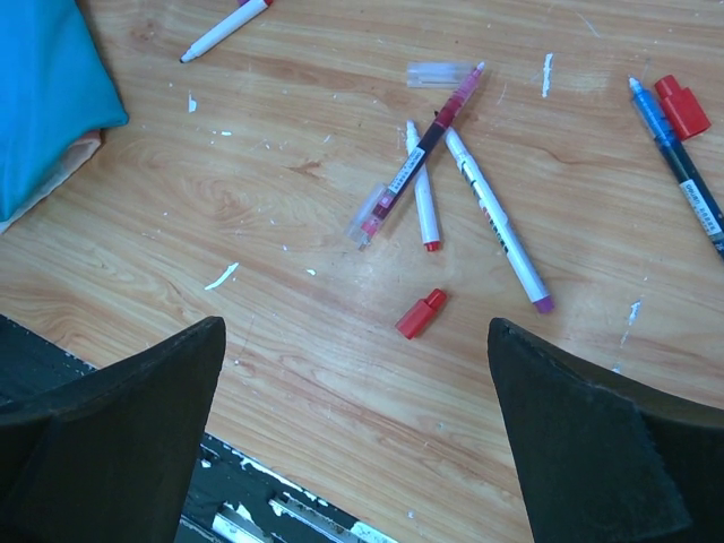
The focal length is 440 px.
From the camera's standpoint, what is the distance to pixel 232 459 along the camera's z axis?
12.22 inches

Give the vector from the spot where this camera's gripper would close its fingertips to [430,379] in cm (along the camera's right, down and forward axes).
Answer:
(5.0, 4.8, 11.8)

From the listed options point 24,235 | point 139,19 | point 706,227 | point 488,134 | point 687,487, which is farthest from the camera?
point 24,235

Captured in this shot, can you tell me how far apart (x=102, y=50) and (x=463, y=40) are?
0.999ft

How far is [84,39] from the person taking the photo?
358 millimetres

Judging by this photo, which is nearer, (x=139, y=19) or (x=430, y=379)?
(x=430, y=379)

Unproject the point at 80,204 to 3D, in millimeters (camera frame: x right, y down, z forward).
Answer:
(-237, -55, 371)

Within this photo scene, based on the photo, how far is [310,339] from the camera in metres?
0.295

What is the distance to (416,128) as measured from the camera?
10.94 inches

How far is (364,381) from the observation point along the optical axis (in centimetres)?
28.1

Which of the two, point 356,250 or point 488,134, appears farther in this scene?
point 356,250

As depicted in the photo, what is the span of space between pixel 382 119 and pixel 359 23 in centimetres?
7.1

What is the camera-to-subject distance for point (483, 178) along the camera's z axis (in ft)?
0.838

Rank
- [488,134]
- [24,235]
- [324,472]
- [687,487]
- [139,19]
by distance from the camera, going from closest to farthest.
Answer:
[687,487], [488,134], [324,472], [139,19], [24,235]

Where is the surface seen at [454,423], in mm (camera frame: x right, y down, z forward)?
(57, 92, 262)

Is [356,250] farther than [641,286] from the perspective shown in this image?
Yes

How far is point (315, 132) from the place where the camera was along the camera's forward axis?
302mm

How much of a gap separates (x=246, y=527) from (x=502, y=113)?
32.2 centimetres

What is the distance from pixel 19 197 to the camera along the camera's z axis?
0.358 metres

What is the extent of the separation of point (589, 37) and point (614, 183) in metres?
0.085

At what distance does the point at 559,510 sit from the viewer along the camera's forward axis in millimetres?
97

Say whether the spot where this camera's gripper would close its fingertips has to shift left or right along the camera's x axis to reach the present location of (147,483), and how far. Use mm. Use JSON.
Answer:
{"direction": "left", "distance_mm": 40}

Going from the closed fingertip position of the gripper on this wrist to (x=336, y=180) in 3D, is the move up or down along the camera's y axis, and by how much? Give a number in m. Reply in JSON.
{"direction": "up", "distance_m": 0.079}

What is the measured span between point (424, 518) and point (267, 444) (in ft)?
0.372

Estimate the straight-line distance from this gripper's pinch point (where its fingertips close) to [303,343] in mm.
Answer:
153

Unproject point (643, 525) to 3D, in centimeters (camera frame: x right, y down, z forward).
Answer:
(4.6, 4.2, 7.1)

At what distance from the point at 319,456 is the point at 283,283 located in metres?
0.117
